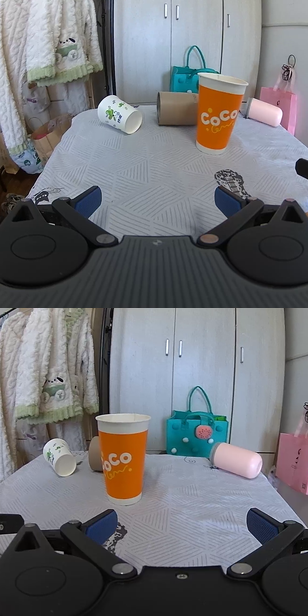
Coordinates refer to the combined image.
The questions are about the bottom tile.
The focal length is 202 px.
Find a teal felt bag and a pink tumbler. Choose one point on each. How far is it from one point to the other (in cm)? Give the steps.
Teal felt bag: pixel (196, 439), depth ≈ 96.0 cm
Pink tumbler: pixel (237, 460), depth ≈ 43.3 cm
Gap in the image plane ≈ 12.3 cm
Depth gap = 96.0 - 43.3 = 52.7 cm
Total distance = sqrt(gap in the image plane^2 + depth gap^2) = sqrt(12.3^2 + 52.7^2) = 54.1 cm
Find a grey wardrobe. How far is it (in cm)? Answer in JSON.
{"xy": [201, 358], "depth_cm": 100.2}
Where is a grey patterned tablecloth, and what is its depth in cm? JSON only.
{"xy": [192, 501], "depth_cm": 33.5}
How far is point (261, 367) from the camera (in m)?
1.040
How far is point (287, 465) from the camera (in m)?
0.966
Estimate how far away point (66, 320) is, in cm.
64.4
